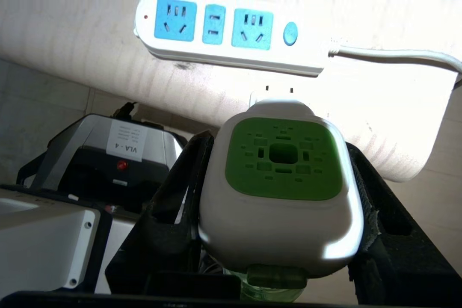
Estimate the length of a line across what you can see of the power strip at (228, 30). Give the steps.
Actual span ~ 17.1 cm
Endpoints: (135, 20), (327, 42)
Span in the image = sqrt((327 - 135)**2 + (42 - 20)**2) = 193 px
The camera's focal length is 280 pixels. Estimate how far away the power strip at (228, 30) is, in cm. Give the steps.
Depth = focal length * actual span / span in the image = 280 * 17.1 / 193 = 24.8 cm
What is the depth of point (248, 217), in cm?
7.5
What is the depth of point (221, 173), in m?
0.083
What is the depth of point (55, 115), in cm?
117.7
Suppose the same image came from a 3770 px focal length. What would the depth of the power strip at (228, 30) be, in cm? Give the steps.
Depth = focal length * actual span / span in the image = 3770 * 17.1 / 193 = 334.0 cm
